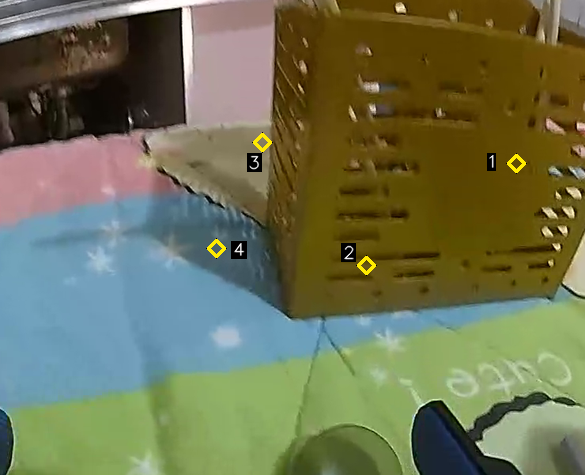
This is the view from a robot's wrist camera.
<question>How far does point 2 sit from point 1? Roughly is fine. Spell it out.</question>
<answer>Eight centimetres.</answer>
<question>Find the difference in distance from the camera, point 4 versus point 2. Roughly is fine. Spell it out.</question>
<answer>Three centimetres.</answer>
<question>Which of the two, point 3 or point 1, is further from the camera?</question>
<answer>Point 3.</answer>
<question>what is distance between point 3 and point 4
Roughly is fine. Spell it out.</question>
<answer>Ten centimetres.</answer>
